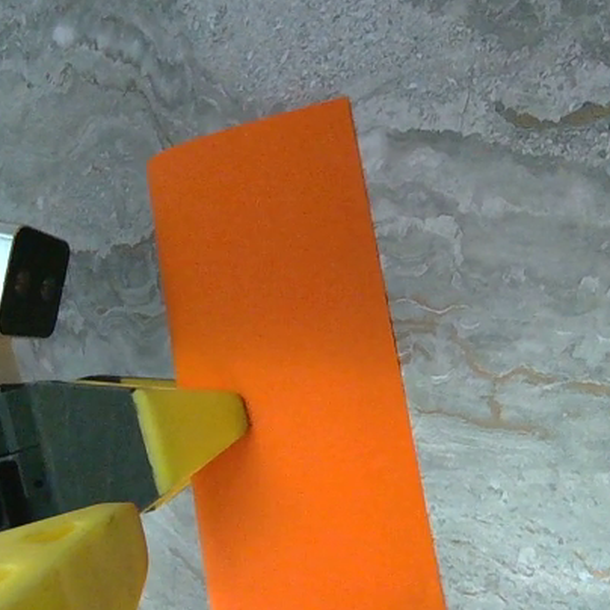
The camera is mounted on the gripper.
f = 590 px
The orange paper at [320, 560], left of the hand or right of it? left
Distance from the jaw tips to the orange paper along the approach axis? 8.3 centimetres
Would the jaws have to travel up or down in the wrist-cam image to be aimed directly at the orange paper? down
